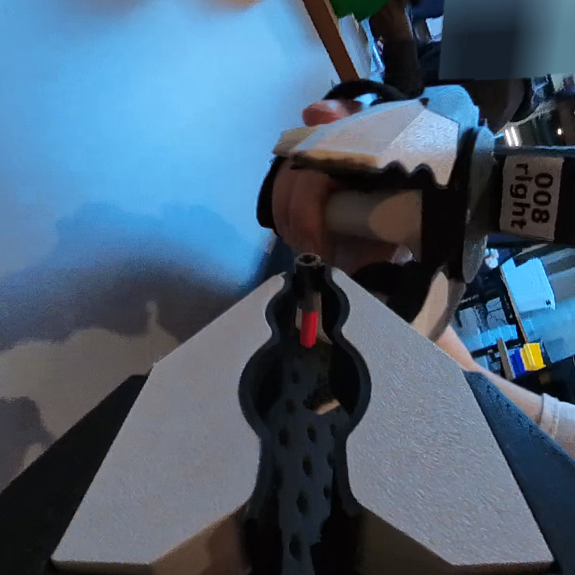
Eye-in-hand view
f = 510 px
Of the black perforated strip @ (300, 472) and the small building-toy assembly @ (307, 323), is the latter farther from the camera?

no

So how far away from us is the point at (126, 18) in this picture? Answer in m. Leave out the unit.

0.306

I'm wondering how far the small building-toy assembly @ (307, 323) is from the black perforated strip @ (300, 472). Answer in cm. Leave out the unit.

12.9

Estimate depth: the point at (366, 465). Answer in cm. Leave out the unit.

7.5

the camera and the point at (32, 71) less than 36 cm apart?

yes

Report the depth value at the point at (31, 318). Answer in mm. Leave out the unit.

174

